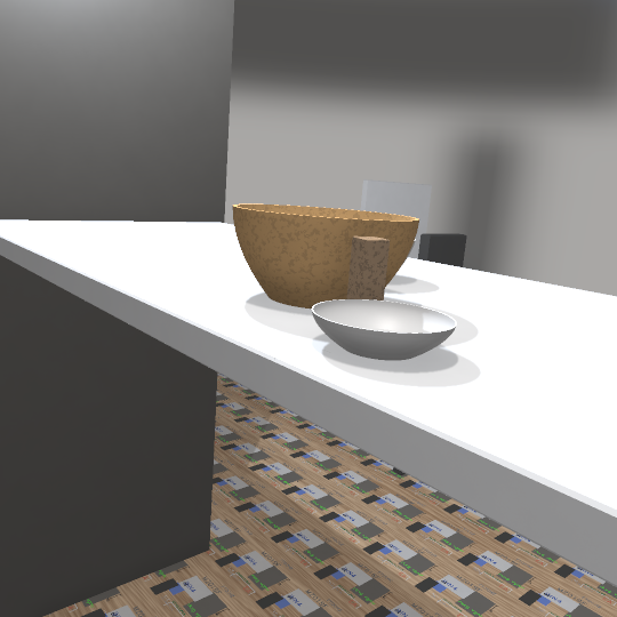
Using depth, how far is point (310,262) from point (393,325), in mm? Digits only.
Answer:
91
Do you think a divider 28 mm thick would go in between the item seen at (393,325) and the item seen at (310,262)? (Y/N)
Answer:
Y.
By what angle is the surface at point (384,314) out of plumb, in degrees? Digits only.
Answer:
39
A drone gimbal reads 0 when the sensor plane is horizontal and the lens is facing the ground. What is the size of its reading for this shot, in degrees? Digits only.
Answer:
78
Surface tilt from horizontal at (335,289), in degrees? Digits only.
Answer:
57
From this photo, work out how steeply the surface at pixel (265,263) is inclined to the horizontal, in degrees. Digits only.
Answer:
63
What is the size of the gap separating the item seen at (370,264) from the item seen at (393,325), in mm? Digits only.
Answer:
7
